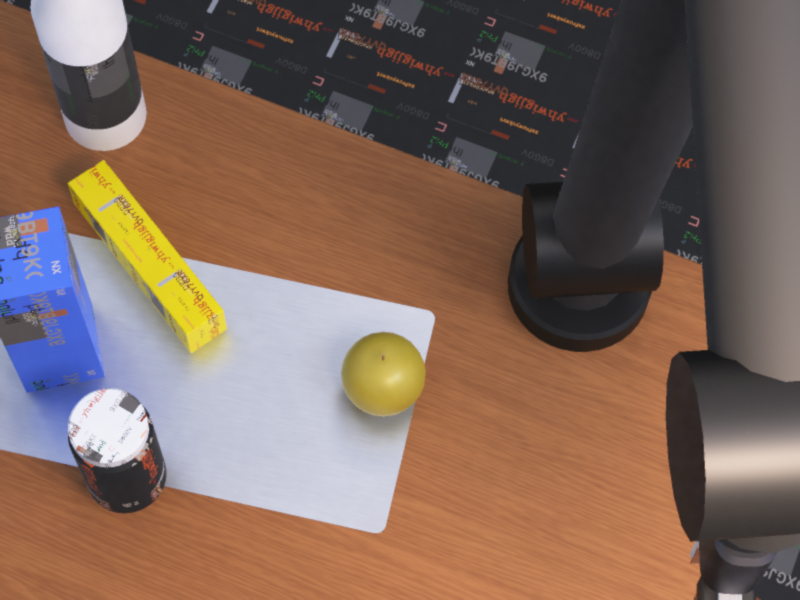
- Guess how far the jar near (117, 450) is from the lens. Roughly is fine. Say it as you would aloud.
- One hundred forty-four centimetres
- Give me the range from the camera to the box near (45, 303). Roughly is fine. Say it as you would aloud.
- One hundred forty-four centimetres
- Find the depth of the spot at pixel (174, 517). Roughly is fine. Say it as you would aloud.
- One hundred fifty-five centimetres
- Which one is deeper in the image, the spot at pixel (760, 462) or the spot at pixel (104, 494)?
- The spot at pixel (104, 494)
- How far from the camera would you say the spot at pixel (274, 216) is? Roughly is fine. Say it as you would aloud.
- One hundred sixty-seven centimetres
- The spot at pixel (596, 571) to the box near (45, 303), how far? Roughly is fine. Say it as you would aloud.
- Fifty-one centimetres
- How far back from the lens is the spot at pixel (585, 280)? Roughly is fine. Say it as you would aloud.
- One hundred fifty-two centimetres
